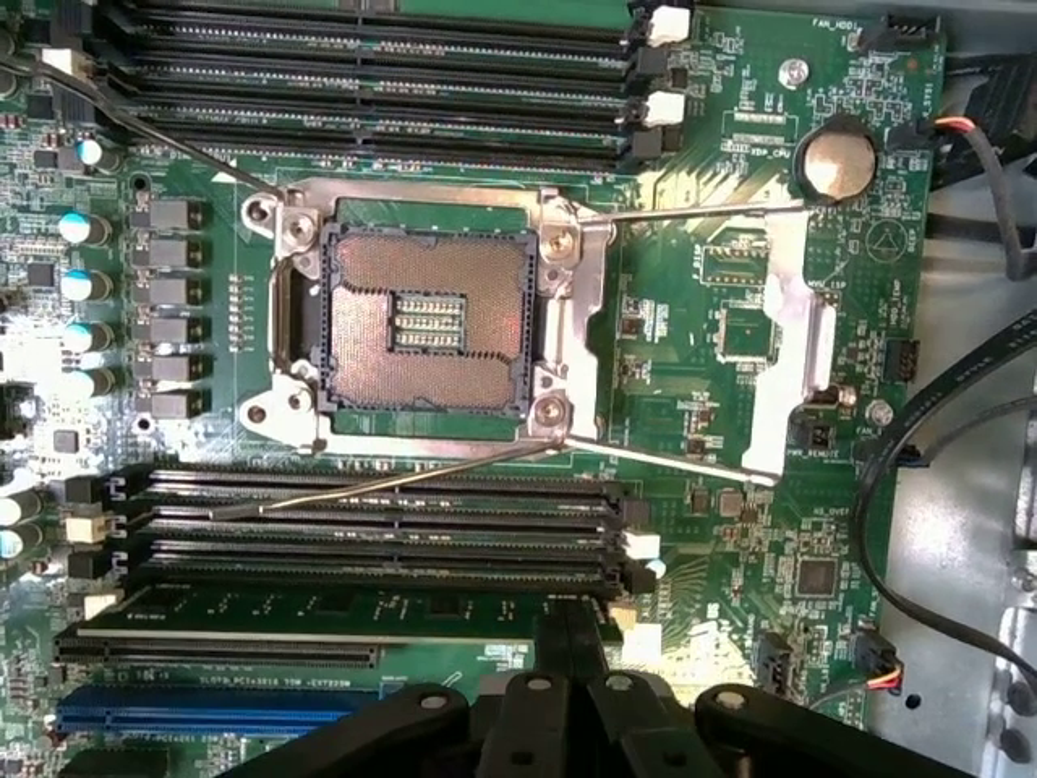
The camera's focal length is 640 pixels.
In reality, the open CPU socket is 9 cm wide.
In camera coordinates, the white clip has a depth of 20 cm.
The ram has a depth from the camera of 17 cm.
The open CPU socket appears at a camera distance of 18 cm.
